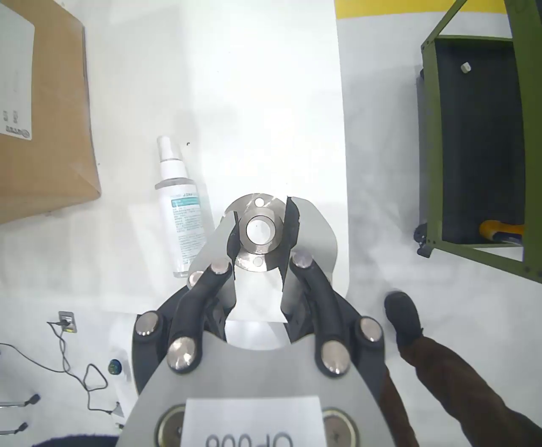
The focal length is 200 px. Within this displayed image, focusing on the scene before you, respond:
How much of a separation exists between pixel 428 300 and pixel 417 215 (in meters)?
0.342

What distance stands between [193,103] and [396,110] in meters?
0.848

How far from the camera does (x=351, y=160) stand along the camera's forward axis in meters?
0.784

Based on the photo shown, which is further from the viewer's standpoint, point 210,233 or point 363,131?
point 363,131

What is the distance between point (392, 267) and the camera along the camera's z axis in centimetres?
78.4

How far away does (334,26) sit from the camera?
0.188m

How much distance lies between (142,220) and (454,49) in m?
1.019

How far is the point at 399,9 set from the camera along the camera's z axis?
71.5cm

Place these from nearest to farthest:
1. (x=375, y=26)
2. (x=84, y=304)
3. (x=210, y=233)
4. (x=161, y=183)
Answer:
1. (x=161, y=183)
2. (x=210, y=233)
3. (x=84, y=304)
4. (x=375, y=26)

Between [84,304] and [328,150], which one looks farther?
[84,304]

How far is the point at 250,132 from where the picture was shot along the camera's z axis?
211mm

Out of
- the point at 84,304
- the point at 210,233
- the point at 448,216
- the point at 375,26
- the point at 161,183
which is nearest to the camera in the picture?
the point at 161,183

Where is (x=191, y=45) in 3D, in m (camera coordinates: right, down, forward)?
(-0.077, -0.189, 0.215)

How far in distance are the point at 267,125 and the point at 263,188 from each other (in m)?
0.065

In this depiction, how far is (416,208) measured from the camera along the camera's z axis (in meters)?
0.751

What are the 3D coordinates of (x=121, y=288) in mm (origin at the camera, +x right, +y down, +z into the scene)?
(-176, 91, 252)

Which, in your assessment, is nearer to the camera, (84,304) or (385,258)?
(84,304)

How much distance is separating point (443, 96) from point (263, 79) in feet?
2.478

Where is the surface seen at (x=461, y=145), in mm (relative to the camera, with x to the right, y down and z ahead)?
(653, -229, 606)

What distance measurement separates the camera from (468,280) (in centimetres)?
72.6

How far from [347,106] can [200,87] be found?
2.447 ft

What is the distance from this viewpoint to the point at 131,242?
0.804ft

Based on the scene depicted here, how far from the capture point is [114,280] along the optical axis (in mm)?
253
